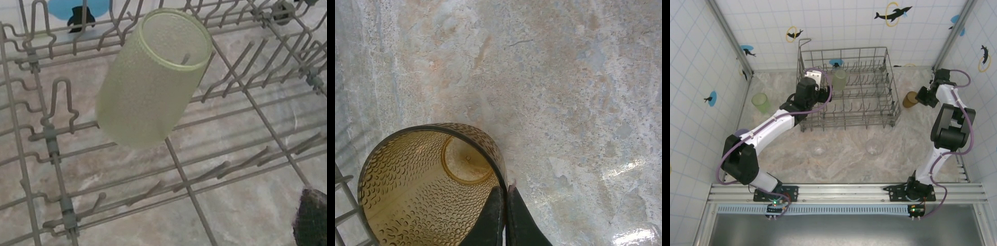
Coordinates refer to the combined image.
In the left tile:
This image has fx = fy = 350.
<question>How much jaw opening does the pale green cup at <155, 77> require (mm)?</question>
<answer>67 millimeters wide.</answer>
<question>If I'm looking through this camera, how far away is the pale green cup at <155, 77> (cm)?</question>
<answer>Depth: 25.2 centimeters.</answer>
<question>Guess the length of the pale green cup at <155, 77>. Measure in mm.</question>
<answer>close to 129 millimeters</answer>
